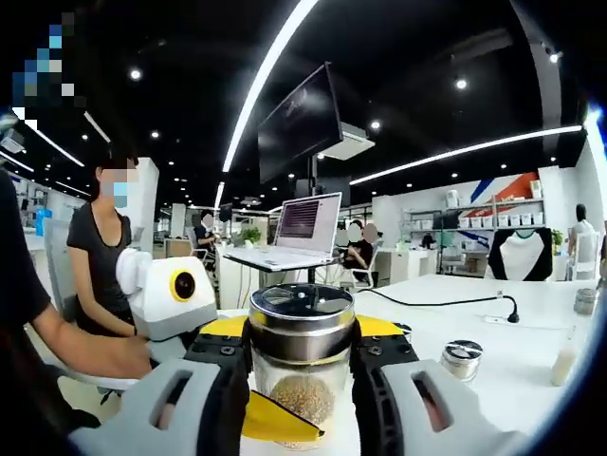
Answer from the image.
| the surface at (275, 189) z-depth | 5.71 m |
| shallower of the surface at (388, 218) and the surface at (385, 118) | the surface at (385, 118) |
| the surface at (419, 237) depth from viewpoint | 4.73 m |
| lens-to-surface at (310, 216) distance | 0.79 m |
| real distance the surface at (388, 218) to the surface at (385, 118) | 3.16 m |
